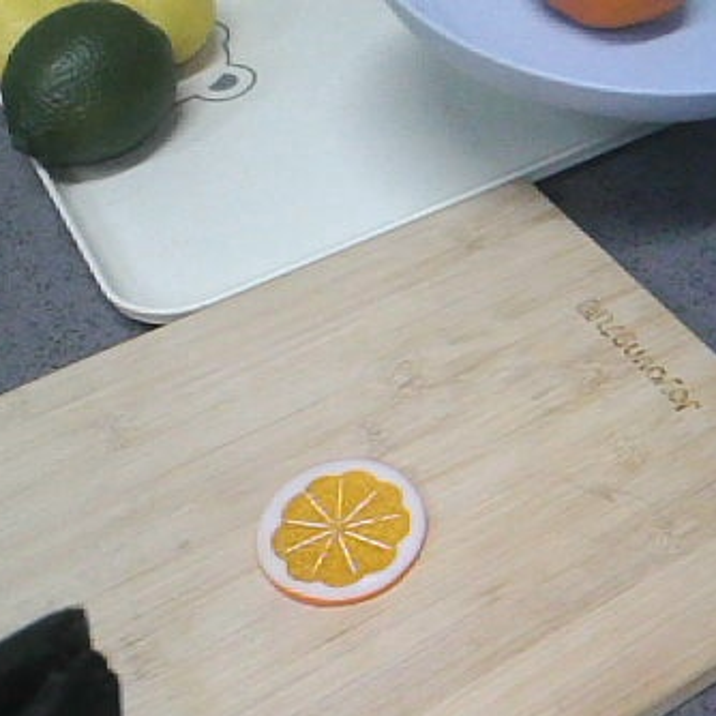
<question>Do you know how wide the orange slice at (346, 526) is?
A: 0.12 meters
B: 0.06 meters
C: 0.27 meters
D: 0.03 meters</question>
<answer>B</answer>
